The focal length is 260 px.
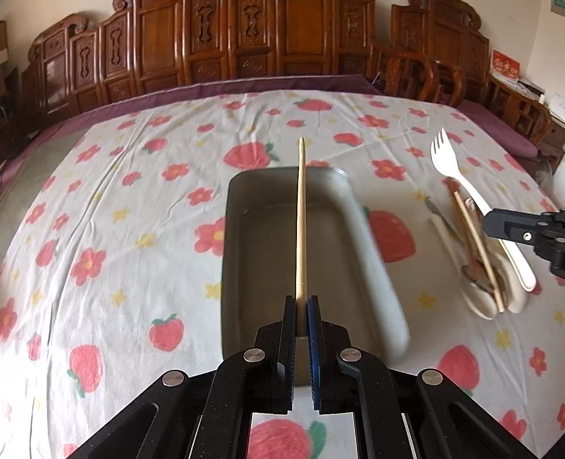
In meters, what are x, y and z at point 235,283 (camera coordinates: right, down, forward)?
(-0.041, 0.046, 0.218)

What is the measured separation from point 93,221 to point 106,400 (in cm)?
24.1

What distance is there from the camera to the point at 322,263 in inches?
9.93

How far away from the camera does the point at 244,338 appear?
200 mm

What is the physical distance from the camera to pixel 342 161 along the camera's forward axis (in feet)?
1.228

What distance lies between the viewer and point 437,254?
0.846 feet

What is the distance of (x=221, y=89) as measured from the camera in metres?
0.950

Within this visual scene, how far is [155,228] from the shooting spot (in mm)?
287

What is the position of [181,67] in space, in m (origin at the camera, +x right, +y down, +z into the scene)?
(-0.499, -0.776, 1.014)

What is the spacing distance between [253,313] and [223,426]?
0.170 m

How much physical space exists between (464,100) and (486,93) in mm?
251

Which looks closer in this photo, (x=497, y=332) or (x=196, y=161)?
(x=497, y=332)

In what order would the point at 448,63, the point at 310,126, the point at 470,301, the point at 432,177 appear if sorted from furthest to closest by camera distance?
1. the point at 448,63
2. the point at 310,126
3. the point at 432,177
4. the point at 470,301

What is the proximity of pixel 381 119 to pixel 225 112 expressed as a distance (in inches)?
13.13

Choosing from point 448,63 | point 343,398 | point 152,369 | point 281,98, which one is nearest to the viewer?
point 343,398

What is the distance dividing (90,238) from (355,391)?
35.0cm

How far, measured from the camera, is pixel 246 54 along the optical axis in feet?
3.341

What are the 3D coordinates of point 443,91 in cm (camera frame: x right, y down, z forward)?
(60.3, -54.1, 76.5)

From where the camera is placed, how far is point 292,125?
1.504 ft

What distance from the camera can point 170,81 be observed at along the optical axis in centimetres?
104.4

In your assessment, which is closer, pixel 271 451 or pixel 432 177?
pixel 271 451

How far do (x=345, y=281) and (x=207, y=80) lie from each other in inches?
47.76

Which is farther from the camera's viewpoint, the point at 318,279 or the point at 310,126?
the point at 310,126
